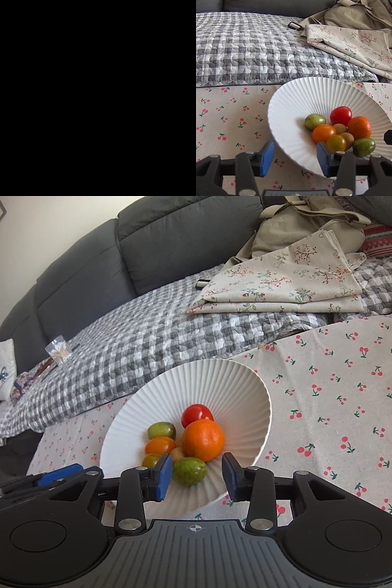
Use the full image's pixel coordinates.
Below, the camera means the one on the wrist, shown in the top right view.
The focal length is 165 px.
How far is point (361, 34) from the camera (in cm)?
51.9
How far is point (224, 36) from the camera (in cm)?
34.7
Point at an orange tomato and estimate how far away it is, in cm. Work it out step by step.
Location: (323, 133)
Edges: (312, 140), (332, 126)
Apparent span = √((332 − 312)² + (140 − 126)²) = 24 px
True span ≈ 3.4 cm
Distance from the camera = focal length × true span ÷ apparent span = 165 × 3.4 ÷ 24 = 23.4 cm
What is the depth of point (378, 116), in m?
0.275
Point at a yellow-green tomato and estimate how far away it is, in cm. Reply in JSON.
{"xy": [335, 143], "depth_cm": 20.8}
